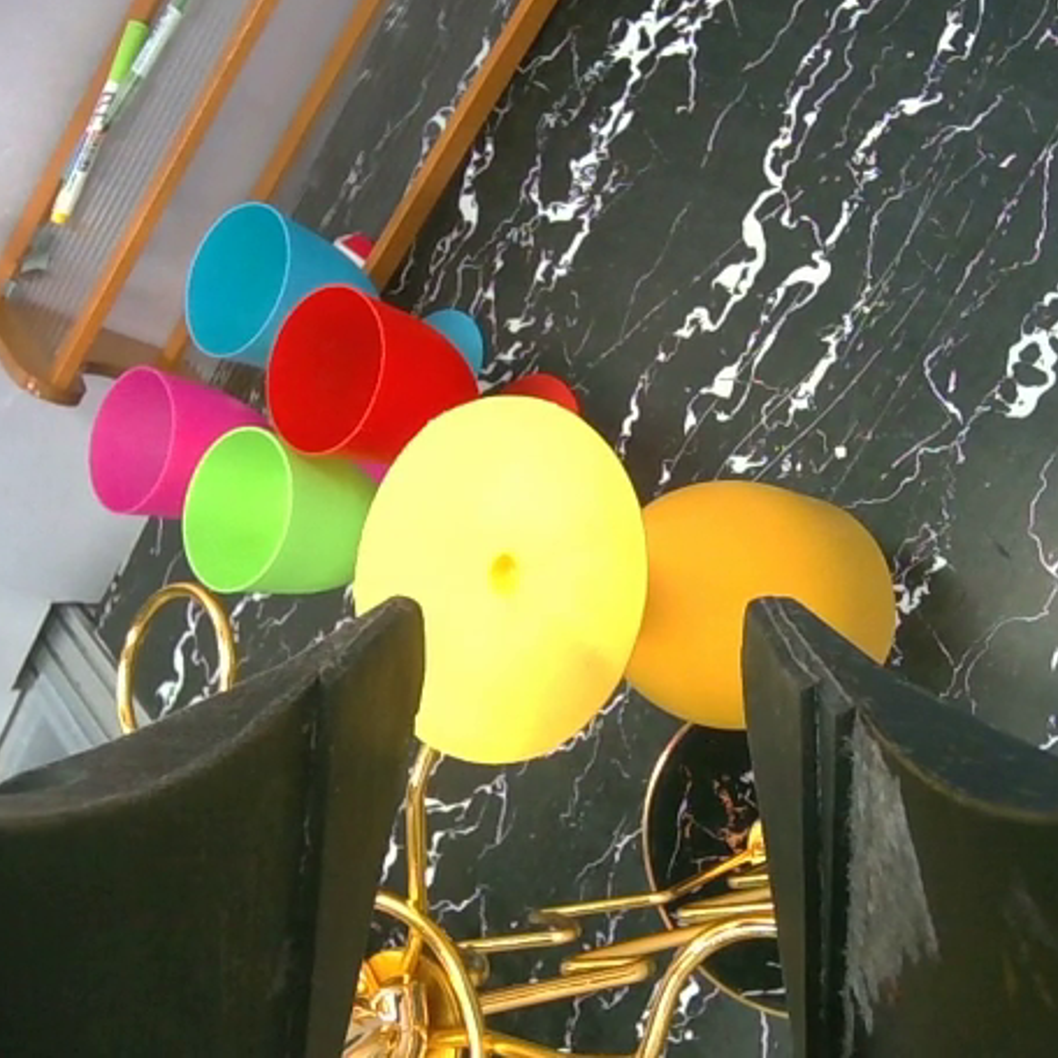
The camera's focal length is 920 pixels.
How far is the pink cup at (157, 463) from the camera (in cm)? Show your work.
Actual size ~ 8.5 cm
Edges: (133, 513), (198, 384)
Size in the image = sqrt((198 - 133)**2 + (513 - 384)**2) = 144 px
Depth = focal length * actual size / size in the image = 920 * 8.5 / 144 = 54.3 cm
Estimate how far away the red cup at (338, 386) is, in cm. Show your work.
Actual size ~ 9.0 cm
Edges: (279, 432), (421, 323)
Size in the image = sqrt((421 - 279)**2 + (432 - 323)**2) = 179 px
Depth = focal length * actual size / size in the image = 920 * 9.0 / 179 = 46.3 cm
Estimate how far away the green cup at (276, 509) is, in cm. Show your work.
Actual size ~ 7.0 cm
Edges: (255, 591), (291, 452)
Size in the image = sqrt((291 - 255)**2 + (591 - 452)**2) = 144 px
Depth = focal length * actual size / size in the image = 920 * 7.0 / 144 = 44.7 cm
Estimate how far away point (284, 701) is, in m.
0.10
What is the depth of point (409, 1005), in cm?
20.0
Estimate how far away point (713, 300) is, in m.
0.52
